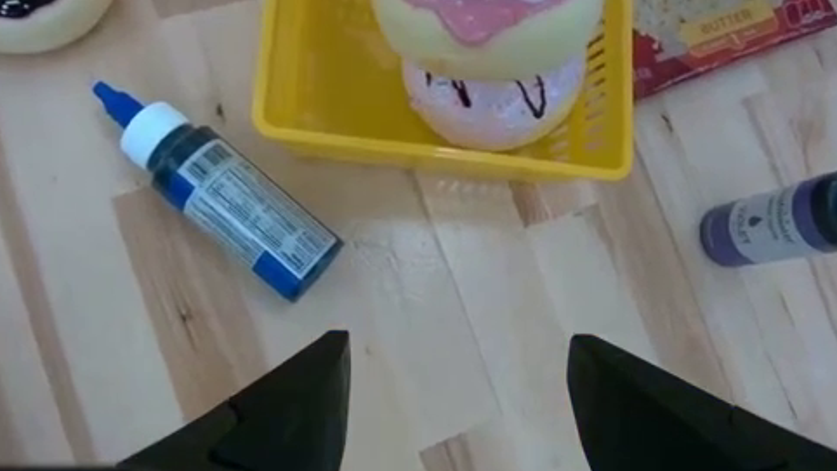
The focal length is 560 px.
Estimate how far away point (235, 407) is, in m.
0.07
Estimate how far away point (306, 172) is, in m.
0.26
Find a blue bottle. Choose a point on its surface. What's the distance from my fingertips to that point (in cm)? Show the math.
Where the fingertips would meet: at (463, 354), depth ≈ 10.9 cm
Blue bottle: at (209, 179), depth ≈ 22.0 cm
Forward = object depth - fingertip depth = 22.0 - 10.9 = 11.1 cm
Right of the fingertips ≈ -8.9 cm
Down from the fingertips ≈ -4.9 cm
Distance = sqrt(forward^2 + right^2 + down^2) = sqrt(11.1^2 + (-8.9)^2 + (-4.9)^2) = 15.0 cm
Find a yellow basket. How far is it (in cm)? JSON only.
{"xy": [332, 108], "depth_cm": 26.8}
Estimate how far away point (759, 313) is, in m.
0.31
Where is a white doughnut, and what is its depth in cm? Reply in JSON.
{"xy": [19, 2], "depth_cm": 21.8}
